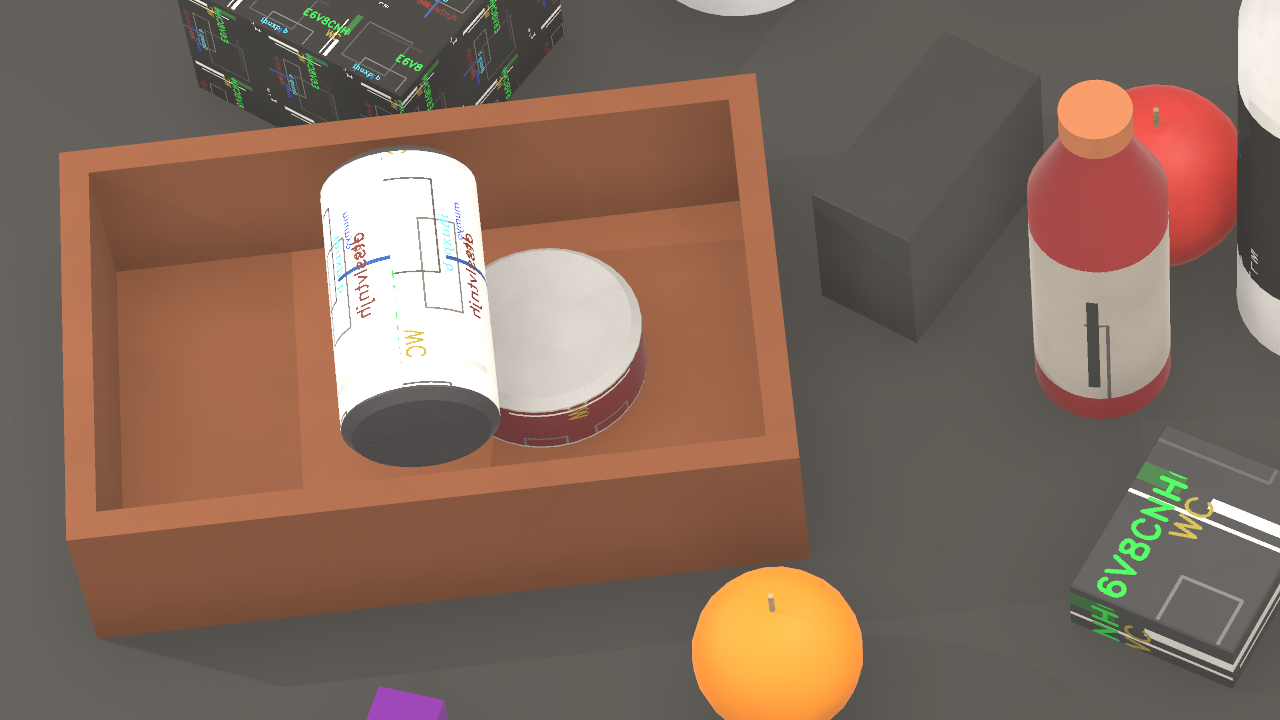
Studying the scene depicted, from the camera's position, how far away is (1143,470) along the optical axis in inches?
87.67

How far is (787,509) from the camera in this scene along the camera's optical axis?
87.36 inches

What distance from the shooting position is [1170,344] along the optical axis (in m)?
2.297

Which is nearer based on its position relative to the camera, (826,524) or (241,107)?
(826,524)

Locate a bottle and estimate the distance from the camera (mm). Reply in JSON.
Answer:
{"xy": [1099, 259], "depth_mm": 2185}

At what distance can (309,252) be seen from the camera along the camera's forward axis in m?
2.361

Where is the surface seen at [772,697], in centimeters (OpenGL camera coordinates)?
(5.3, -13.5, -215.8)

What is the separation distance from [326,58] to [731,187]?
0.184 meters

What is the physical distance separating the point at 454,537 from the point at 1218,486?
1.032 feet

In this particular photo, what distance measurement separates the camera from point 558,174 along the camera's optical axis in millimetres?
2332

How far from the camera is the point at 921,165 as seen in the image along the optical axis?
2270 millimetres

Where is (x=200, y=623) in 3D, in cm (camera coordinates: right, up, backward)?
(-18.3, -11.0, -225.5)

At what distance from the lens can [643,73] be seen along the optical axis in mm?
2406

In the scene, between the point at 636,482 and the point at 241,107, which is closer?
the point at 636,482

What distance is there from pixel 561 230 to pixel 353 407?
0.181 metres

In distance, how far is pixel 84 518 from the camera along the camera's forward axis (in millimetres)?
2203

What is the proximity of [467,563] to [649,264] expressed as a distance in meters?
0.182

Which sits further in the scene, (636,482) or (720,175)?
(720,175)
